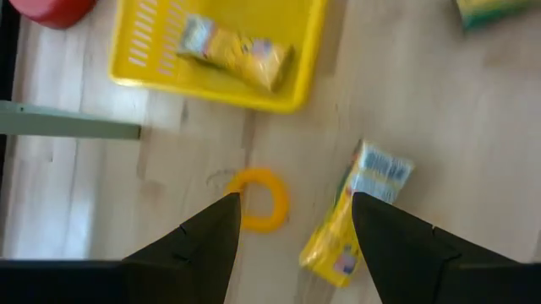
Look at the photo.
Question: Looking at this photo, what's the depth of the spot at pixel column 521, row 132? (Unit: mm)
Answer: I'd say 154 mm.

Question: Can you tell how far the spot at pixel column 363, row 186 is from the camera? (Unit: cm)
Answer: About 16.3 cm from the camera.

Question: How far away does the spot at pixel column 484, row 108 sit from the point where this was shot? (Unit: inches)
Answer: Close to 6.3 in.

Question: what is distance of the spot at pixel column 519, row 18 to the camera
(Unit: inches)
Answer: Around 6.1 in.

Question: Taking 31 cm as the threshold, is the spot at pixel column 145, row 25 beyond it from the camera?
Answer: no

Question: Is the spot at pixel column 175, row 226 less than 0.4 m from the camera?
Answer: yes

